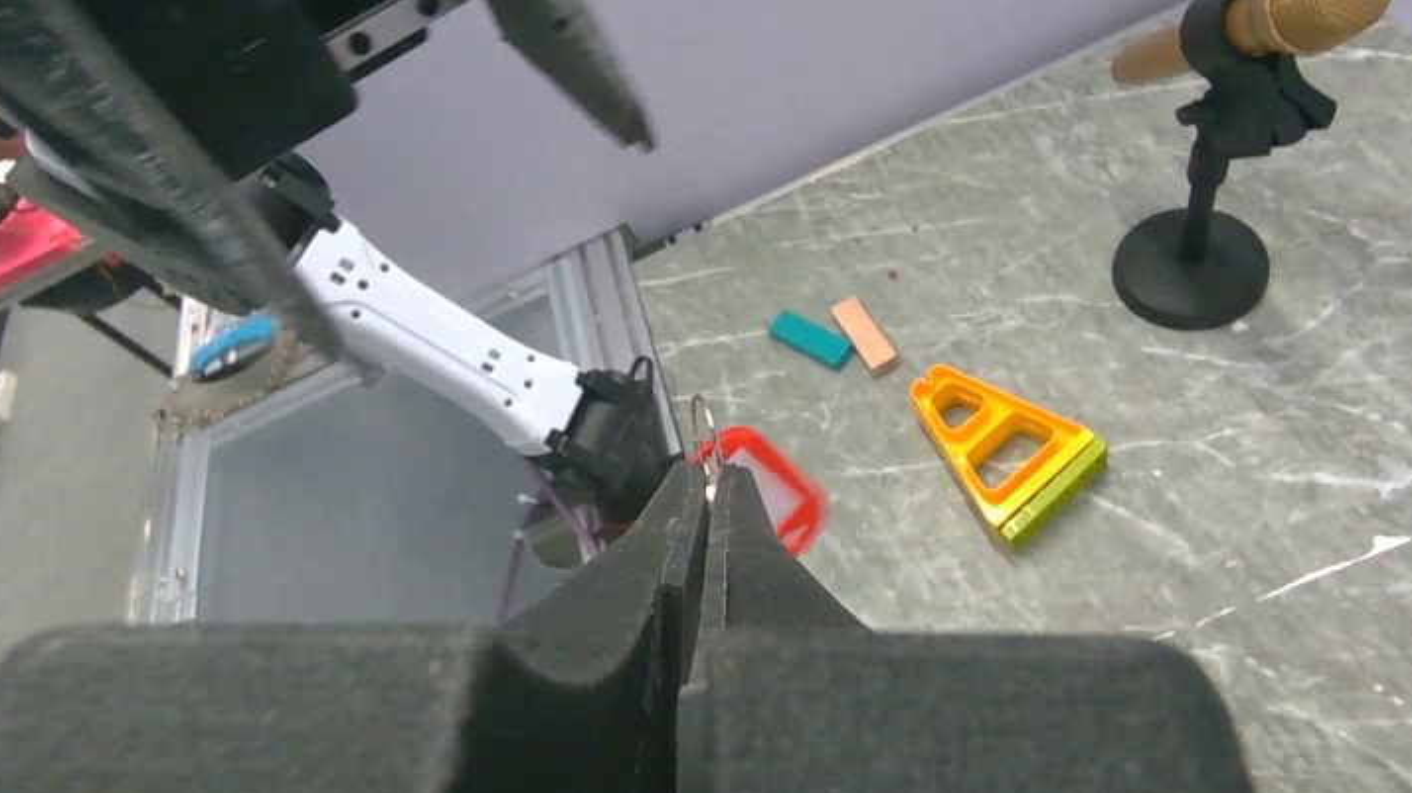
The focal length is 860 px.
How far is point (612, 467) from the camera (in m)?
0.605
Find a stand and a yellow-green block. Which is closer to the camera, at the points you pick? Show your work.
Stand: pixel (1193, 264), depth ≈ 65.6 cm
Yellow-green block: pixel (1088, 465), depth ≈ 59.1 cm
Depths: 59.1 < 65.6
Answer: yellow-green block
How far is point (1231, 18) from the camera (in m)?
0.457
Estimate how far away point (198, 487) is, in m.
0.894
